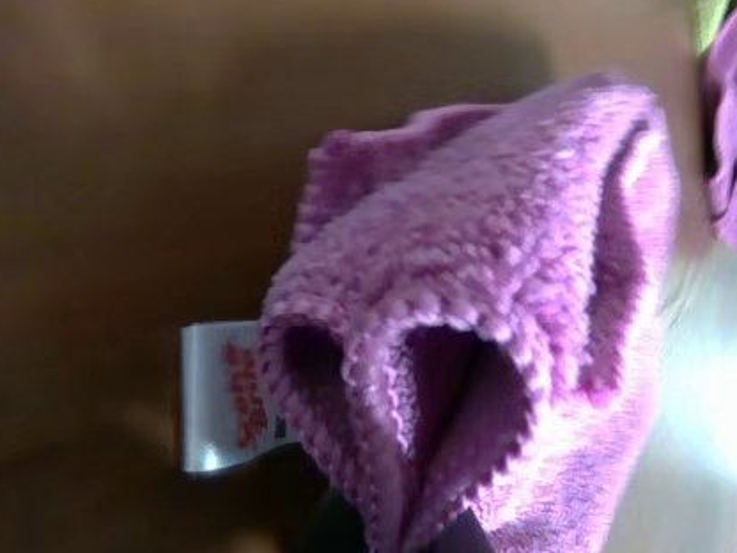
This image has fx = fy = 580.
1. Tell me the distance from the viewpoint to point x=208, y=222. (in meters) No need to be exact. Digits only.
0.09
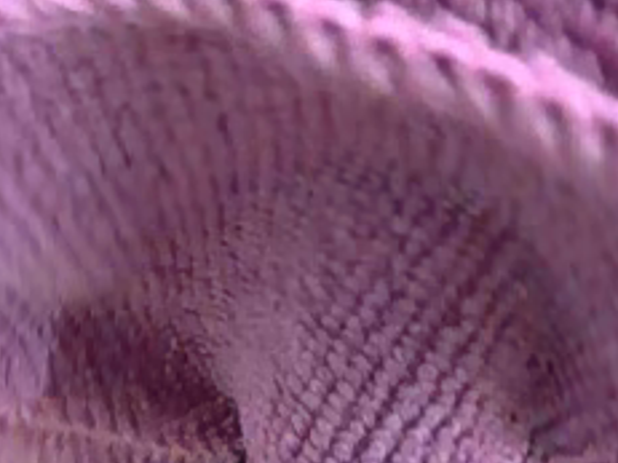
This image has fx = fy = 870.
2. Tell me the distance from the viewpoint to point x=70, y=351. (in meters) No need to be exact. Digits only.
0.09
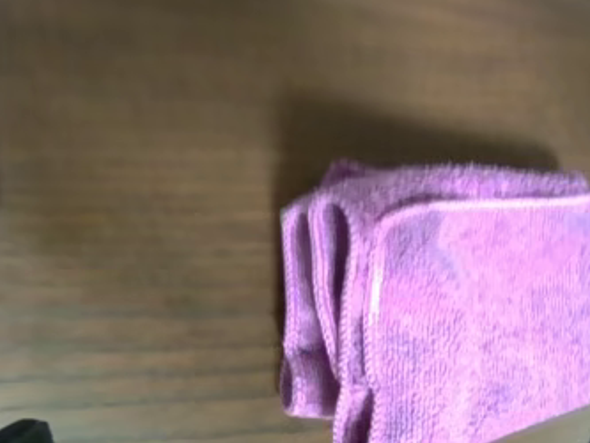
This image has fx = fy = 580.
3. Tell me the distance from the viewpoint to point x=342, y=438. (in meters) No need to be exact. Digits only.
0.20
